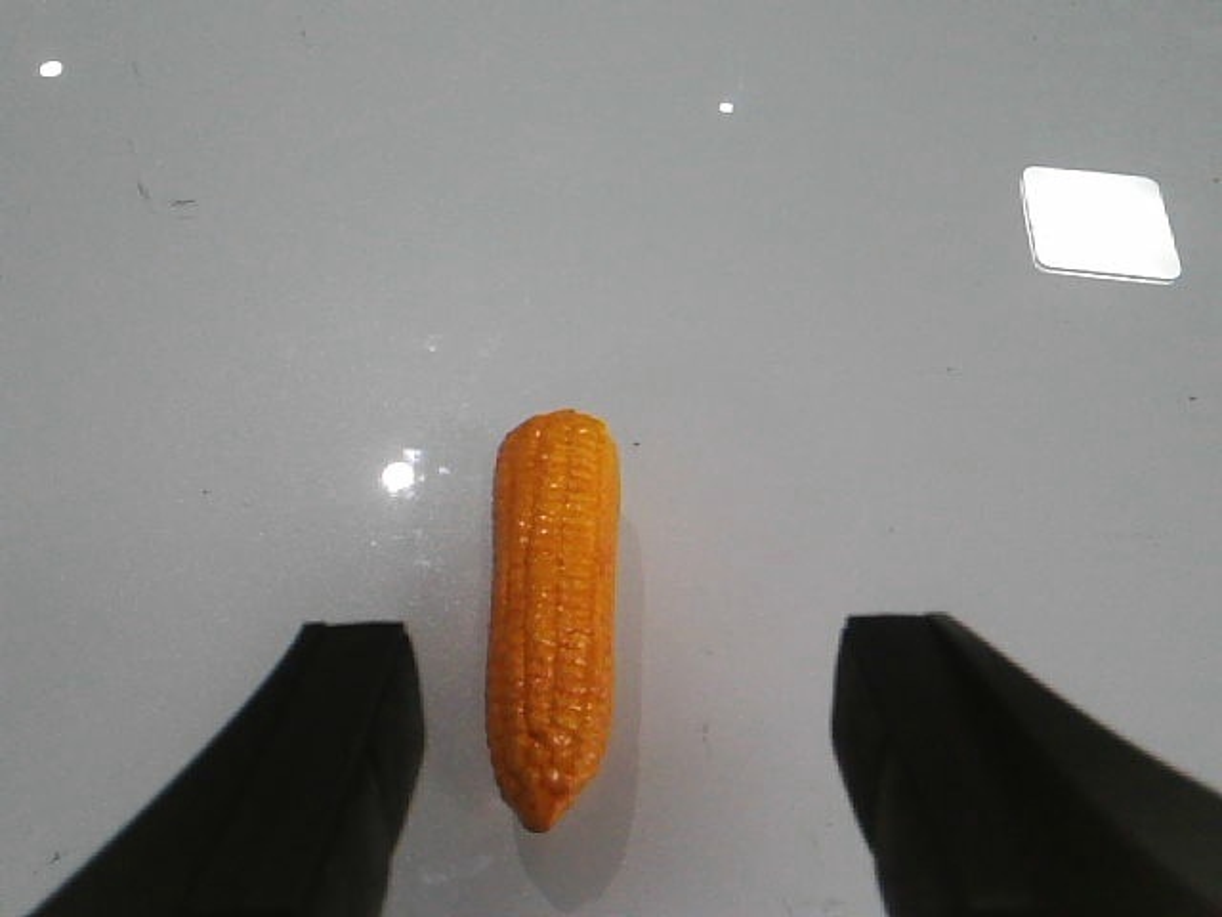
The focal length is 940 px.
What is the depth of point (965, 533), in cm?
34.8
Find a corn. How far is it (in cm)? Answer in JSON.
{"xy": [558, 467], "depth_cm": 30.8}
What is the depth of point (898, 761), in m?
0.093
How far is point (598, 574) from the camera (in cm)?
29.6
